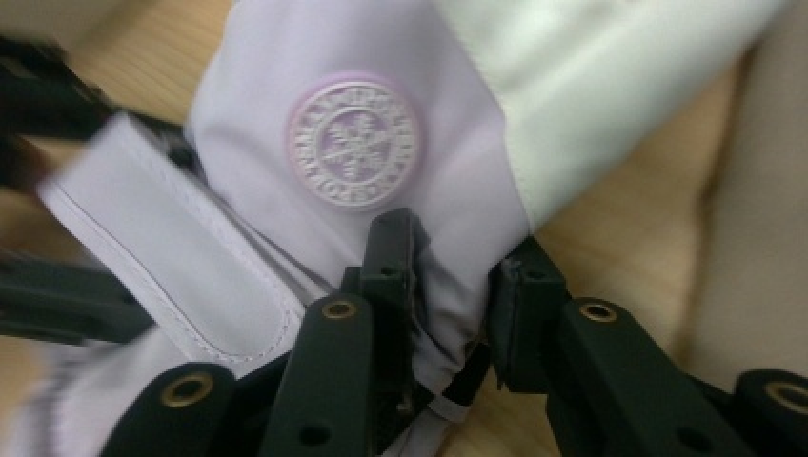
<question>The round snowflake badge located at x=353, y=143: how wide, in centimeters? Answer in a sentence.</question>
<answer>Edge to edge, the round snowflake badge located at x=353, y=143 spans 2.7 centimeters.</answer>
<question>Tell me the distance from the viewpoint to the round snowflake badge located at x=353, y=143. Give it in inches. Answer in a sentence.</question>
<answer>Relative to the camera, the round snowflake badge located at x=353, y=143 sits at a depth of 3.3 inches.</answer>
